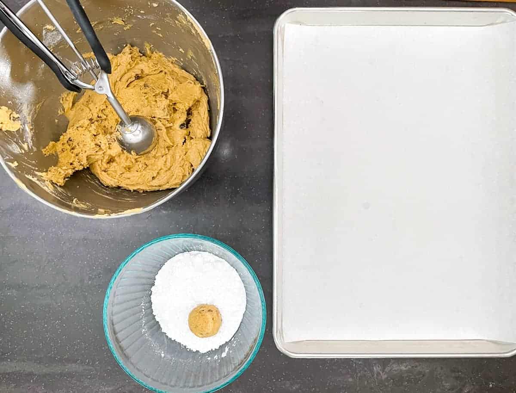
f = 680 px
Prompt: What does the powdered sugar measure across?
Response: 4.8 inches

Prompt: 0.8 inches wide hole, the dough ball pass or not
Write 1 for yes and 0 for no.
Response: 0

Prompt: How far off is the metal cookie scoop at (x=128, y=125) from whoever took this picture?
Response: 31.2 inches

Prompt: Distance, the powdered sugar at (x=196, y=291) to the metal cookie scoop at (x=128, y=125)?
Response: 8.6 inches

